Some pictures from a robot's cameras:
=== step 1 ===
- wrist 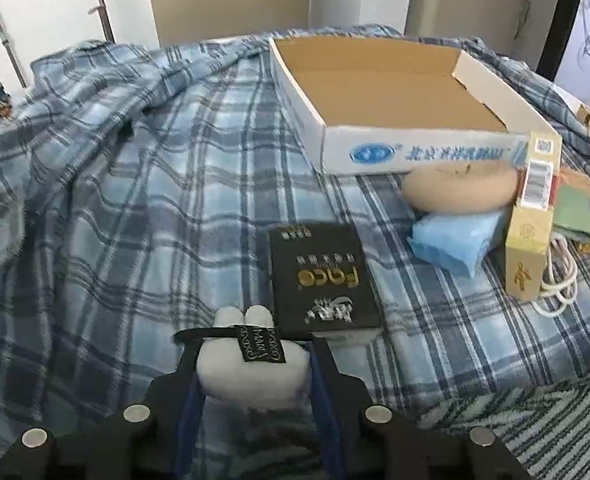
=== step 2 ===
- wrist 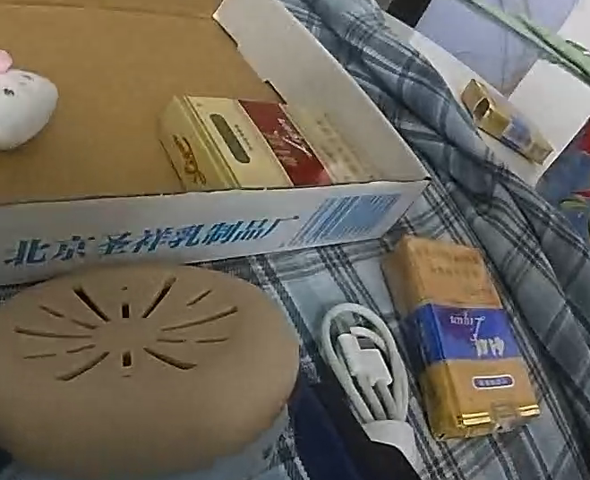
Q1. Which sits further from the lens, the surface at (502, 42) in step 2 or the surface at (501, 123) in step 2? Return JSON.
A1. {"value": "surface at (502, 42) in step 2"}

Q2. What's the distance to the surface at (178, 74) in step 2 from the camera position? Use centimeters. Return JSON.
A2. {"value_cm": 26.8}

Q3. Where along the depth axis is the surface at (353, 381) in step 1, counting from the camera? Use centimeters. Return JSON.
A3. {"value_cm": 9.3}

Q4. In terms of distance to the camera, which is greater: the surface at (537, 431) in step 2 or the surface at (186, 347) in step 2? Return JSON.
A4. {"value": "surface at (537, 431) in step 2"}

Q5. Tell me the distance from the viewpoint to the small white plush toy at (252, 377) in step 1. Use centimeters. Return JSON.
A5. {"value_cm": 10.0}

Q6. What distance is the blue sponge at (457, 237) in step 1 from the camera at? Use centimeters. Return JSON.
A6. {"value_cm": 16.8}

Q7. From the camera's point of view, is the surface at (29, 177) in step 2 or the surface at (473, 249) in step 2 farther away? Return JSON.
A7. {"value": "surface at (473, 249) in step 2"}

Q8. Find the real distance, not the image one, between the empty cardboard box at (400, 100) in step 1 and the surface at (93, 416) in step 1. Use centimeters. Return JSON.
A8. {"value_cm": 35.3}

